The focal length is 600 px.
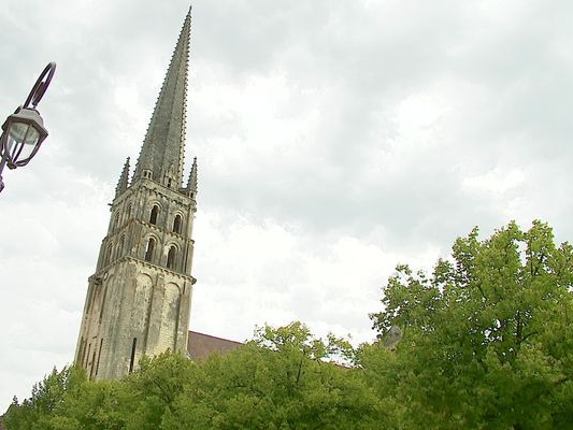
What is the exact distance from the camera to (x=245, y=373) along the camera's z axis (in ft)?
87.7

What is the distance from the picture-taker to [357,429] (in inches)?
931

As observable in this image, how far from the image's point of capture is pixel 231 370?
27.3 m

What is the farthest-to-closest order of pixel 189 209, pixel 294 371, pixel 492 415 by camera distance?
pixel 189 209
pixel 294 371
pixel 492 415

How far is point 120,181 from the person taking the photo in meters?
70.3

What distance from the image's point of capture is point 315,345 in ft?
89.7

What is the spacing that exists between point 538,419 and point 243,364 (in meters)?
14.8

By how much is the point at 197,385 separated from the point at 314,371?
806 cm

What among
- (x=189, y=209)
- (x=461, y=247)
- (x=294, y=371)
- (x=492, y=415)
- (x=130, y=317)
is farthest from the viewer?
(x=189, y=209)

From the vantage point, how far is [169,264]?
62417 millimetres

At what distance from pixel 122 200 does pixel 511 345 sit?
2226 inches

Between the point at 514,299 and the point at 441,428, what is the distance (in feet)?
14.2

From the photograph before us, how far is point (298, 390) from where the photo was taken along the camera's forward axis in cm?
2486

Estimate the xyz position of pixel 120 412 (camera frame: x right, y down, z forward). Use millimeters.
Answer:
(-9787, 11659, 35289)

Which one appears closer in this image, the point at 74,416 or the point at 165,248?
the point at 74,416

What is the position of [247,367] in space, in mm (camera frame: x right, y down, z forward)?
(-1746, 6857, 26908)

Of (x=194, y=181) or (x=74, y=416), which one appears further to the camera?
(x=194, y=181)

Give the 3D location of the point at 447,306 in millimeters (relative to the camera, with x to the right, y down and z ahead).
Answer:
(4895, 2791, 18121)

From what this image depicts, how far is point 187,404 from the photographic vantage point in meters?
28.0

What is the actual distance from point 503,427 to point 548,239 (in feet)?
20.2

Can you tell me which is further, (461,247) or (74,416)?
(74,416)

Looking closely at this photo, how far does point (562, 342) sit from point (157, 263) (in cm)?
4904

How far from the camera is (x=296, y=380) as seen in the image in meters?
25.4
